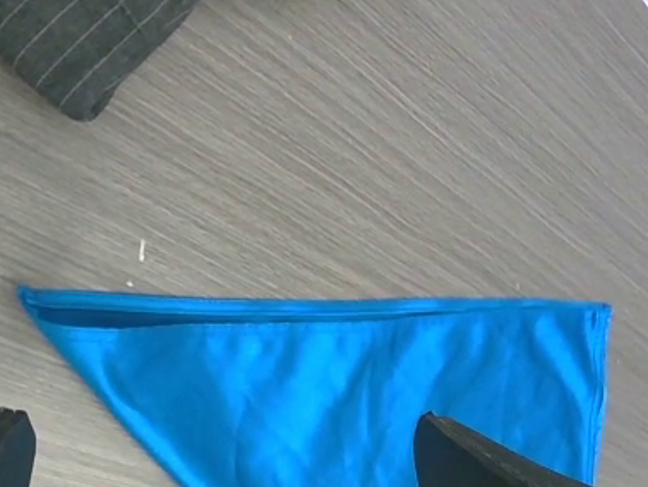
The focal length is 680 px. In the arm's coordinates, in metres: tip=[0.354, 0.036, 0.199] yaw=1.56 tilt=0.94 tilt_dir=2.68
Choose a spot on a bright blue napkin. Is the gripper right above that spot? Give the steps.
Bright blue napkin: at (278, 407)
Going straight down, the gripper lands at: (16, 364)
Error right in the image ~ 0.145 m
Error up in the image ~ -0.031 m
Image right, in the arm's axes = (cos(yaw), sin(yaw)) = (cos(1.56), sin(1.56)) = (0.011, 1.000)
Image up, in the arm's axes = (-sin(yaw), cos(yaw)) = (-1.000, 0.011)
Move = error right * image right + error up * image up = 0.145 * (0.011, 1.000) + (-0.031) * (-1.000, 0.011) = (0.033, 0.145) m
Goal = tip + move = (0.354, 0.036) + (0.033, 0.145) = (0.387, 0.181) m
Length of the move = sqrt(0.033**2 + 0.145**2) = 0.149 m
Lined up (within 0.02 m)? 0.149 >= 0.02, so no
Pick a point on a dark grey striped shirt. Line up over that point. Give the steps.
Dark grey striped shirt: at (76, 7)
Going straight down, the gripper lands at: (16, 364)
Error right in the image ~ 0.014 m
Error up in the image ~ 0.145 m
Image right, in the arm's axes = (cos(yaw), sin(yaw)) = (cos(1.56), sin(1.56)) = (0.011, 1.000)
Image up, in the arm's axes = (-sin(yaw), cos(yaw)) = (-1.000, 0.011)
Move = error right * image right + error up * image up = 0.014 * (0.011, 1.000) + 0.145 * (-1.000, 0.011) = (-0.145, 0.016) m
Goal = tip + move = (0.354, 0.036) + (-0.145, 0.016) = (0.209, 0.052) m
Length of the move = sqrt((-0.145)**2 + 0.016**2) = 0.146 m
Already lined up (within 0.02 m)? 0.146 >= 0.02, so no
